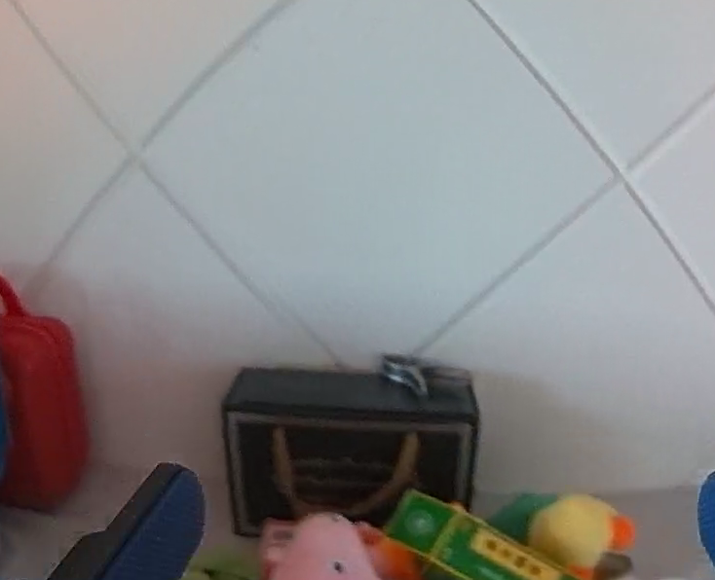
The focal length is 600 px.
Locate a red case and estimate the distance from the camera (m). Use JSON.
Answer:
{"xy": [41, 398], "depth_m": 0.646}

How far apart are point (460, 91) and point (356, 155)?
0.470 ft

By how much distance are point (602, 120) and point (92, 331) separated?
2.357 ft

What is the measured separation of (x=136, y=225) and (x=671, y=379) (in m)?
0.738

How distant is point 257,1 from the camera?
2.162ft

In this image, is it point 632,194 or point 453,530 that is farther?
point 632,194

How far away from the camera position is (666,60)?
63.3 cm

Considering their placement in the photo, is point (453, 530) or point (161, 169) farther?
point (161, 169)

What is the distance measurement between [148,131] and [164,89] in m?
0.056

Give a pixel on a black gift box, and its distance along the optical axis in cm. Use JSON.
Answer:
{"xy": [353, 456], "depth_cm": 63.2}

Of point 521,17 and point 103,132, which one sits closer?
point 521,17

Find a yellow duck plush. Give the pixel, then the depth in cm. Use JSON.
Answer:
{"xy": [577, 529], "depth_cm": 49.2}

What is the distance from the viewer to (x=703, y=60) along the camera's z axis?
626 millimetres

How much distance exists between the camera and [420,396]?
66.3 cm

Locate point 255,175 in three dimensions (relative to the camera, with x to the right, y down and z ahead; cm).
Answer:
(-12.5, -13.6, 70.8)

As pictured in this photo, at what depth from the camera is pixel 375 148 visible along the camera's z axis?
69.1cm

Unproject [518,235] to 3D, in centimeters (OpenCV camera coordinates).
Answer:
(19.3, -6.7, 70.1)

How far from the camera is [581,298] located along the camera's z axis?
712mm

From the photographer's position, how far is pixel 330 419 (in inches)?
24.68

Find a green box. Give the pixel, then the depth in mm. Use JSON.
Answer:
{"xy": [504, 563], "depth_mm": 456}

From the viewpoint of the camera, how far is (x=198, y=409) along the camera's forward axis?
784 mm
